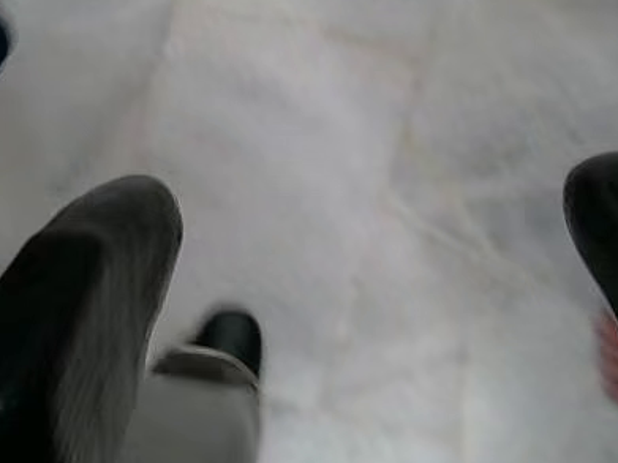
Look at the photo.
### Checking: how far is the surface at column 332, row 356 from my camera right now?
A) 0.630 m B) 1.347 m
A

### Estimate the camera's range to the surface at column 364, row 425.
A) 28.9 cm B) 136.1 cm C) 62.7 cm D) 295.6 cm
C

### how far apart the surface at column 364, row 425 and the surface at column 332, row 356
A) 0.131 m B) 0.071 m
B

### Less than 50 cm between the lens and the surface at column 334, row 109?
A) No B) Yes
A

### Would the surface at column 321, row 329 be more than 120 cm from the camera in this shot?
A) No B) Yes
A

